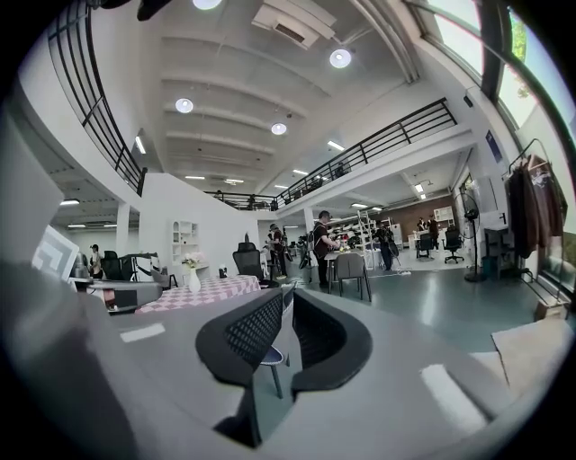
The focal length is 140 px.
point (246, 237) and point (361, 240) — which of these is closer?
point (361, 240)

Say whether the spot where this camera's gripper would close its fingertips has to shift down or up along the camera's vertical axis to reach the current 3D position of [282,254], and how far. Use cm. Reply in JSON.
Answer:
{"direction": "down", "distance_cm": 86.8}

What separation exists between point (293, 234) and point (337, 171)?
366.7 cm

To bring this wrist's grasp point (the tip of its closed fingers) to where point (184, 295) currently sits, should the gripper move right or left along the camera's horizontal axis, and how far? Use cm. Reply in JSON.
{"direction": "left", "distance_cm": 80.2}

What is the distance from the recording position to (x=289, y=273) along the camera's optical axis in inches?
169.66

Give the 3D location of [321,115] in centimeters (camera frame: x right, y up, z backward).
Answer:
(130.4, 405.5, -411.5)

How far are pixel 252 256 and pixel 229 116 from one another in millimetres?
5180

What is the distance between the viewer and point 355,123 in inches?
137.35

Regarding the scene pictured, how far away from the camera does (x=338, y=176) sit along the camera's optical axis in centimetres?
416.6

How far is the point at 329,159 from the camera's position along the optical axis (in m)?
5.404

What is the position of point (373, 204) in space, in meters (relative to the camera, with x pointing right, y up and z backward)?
(3.936, 0.930, -5.446)

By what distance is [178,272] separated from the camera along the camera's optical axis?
8.651 feet

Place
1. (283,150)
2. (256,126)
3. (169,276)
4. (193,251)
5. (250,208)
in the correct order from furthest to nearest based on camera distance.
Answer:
(250,208)
(283,150)
(256,126)
(193,251)
(169,276)

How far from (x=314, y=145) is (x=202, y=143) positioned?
4.861m

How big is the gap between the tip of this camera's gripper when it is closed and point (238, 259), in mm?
2283

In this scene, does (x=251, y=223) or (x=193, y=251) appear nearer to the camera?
(x=193, y=251)

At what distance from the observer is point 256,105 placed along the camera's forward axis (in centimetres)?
392.7

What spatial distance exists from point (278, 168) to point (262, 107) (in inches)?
108.23

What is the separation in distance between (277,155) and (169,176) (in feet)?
15.304

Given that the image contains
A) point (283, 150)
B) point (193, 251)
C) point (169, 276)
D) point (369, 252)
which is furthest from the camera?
point (283, 150)

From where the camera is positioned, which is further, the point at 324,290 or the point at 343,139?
the point at 343,139

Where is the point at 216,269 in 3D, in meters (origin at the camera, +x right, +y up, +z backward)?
(-2.141, -1.381, -3.771)

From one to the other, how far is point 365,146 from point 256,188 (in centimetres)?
610.5

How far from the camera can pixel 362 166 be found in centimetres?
318.7

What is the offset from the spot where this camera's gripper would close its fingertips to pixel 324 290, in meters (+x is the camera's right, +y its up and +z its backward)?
(0.768, -1.264, -2.396)

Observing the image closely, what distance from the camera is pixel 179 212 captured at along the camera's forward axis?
11.084 ft

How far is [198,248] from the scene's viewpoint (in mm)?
3601
